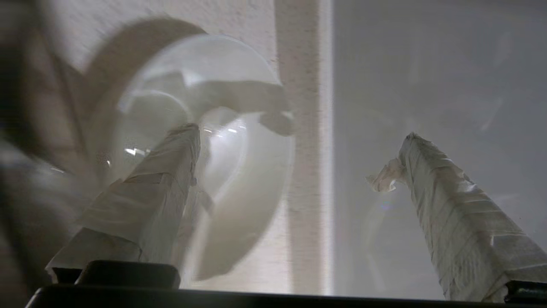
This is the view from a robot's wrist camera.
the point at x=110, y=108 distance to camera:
0.144 metres.
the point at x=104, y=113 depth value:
0.142 metres.
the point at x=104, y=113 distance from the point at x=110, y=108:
0.004 metres.
